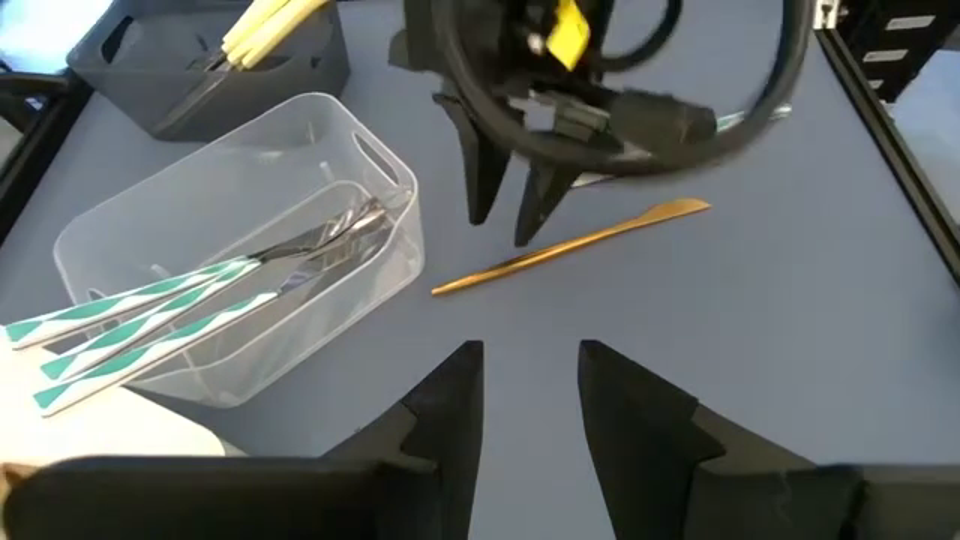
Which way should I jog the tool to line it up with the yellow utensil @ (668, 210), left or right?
Right.

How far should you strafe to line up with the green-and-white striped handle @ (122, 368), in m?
Left by 0.187 metres.

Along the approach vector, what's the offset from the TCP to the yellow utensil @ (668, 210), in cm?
26.4 centimetres.

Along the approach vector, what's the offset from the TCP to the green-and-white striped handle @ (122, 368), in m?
0.108 metres.

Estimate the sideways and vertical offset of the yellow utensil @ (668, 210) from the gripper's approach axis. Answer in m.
Right by 0.128 metres, down by 0.023 metres.

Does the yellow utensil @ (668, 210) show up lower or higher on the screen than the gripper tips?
Higher.

